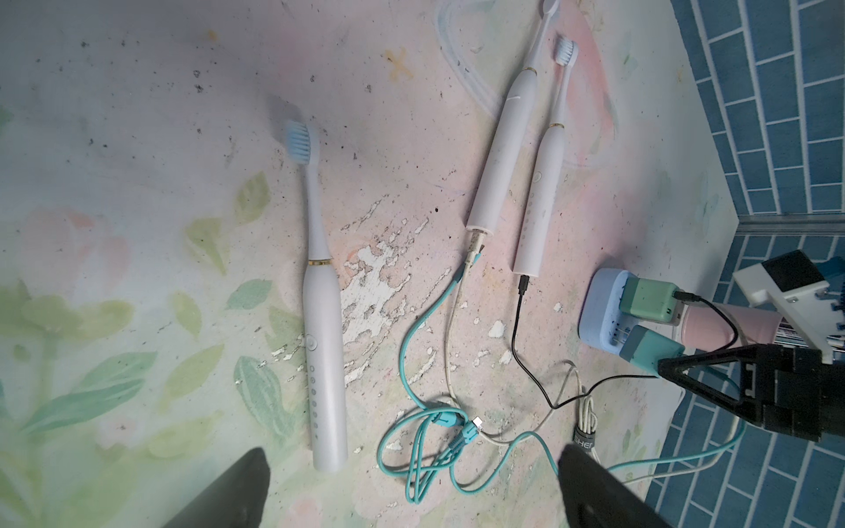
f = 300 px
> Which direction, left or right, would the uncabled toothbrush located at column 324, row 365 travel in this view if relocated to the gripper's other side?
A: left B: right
B
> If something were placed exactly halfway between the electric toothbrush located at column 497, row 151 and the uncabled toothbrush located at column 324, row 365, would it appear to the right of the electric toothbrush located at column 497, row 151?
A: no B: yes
A
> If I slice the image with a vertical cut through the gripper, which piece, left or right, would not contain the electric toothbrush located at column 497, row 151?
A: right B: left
B
